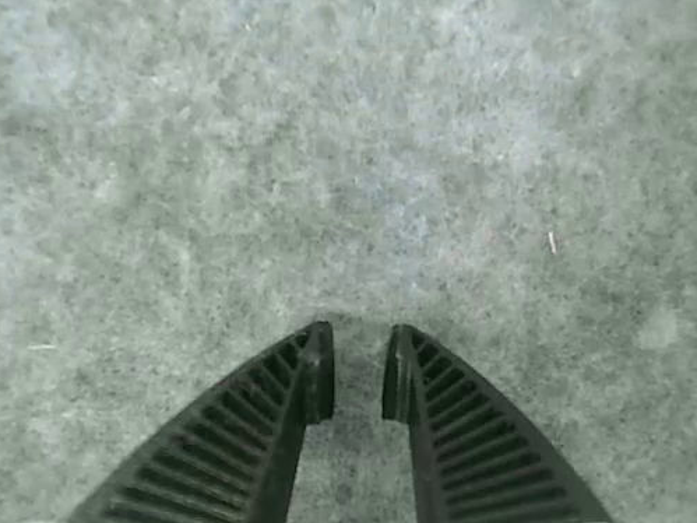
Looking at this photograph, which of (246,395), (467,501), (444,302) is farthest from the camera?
(444,302)

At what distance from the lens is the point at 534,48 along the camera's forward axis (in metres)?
0.122

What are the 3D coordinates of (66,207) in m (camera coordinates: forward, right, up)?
(0.122, -0.053, 0.010)

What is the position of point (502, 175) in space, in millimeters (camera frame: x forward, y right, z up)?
(124, 31, 17)

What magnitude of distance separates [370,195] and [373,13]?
0.115 ft

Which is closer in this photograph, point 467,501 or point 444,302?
point 467,501

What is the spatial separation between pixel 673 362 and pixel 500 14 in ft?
0.260

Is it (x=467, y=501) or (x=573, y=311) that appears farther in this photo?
(x=573, y=311)

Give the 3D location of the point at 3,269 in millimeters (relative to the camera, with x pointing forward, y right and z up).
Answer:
(122, -64, -1)

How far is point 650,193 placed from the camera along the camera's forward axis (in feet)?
0.410

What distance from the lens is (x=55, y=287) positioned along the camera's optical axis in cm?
12.3

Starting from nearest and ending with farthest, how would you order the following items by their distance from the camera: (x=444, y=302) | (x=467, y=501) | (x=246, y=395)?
(x=467, y=501), (x=246, y=395), (x=444, y=302)

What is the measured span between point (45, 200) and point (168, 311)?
3.0 centimetres

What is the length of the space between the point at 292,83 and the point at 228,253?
35 mm

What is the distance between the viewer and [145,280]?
123 mm

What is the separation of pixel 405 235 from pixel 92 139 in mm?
62

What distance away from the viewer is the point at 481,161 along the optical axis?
123 mm

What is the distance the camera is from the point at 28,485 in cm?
12.6

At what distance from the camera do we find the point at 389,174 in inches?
4.84

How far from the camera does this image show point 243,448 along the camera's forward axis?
92 mm

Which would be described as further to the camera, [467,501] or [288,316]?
[288,316]

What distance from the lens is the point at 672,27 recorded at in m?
0.122

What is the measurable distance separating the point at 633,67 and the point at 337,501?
0.105 metres
